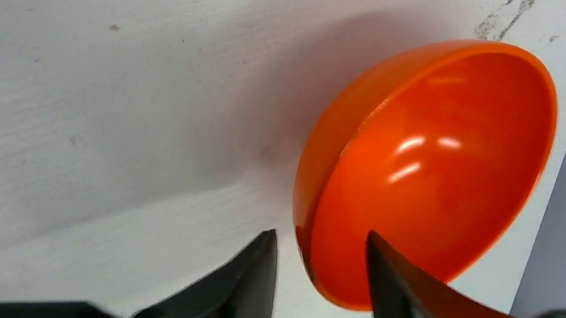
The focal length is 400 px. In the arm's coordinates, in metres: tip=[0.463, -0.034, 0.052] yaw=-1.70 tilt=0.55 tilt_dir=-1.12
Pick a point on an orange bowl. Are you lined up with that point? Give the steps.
Orange bowl: pixel (427, 154)
Going straight down, the gripper lands at: (316, 219)
Gap right in the picture ≈ 0.063 m
Gap up in the picture ≈ 0.005 m
Picture right, in the arm's axes = (cos(yaw), sin(yaw)) = (cos(-1.70), sin(-1.70)) = (-0.129, -0.992)
Picture up, in the arm's axes = (-sin(yaw), cos(yaw)) = (0.992, -0.129)
Move = gap right × picture right + gap up × picture up = 0.063 × (-0.129, -0.992) + 0.005 × (0.992, -0.129) = (-0.003, -0.063) m
Goal = tip + move = (0.463, -0.034) + (-0.003, -0.063) = (0.460, -0.097) m
Length of the move = √((-0.003)² + (-0.063)²) = 0.063 m
Lined up (within 0.02 m)? 0.063 ≥ 0.02, so no
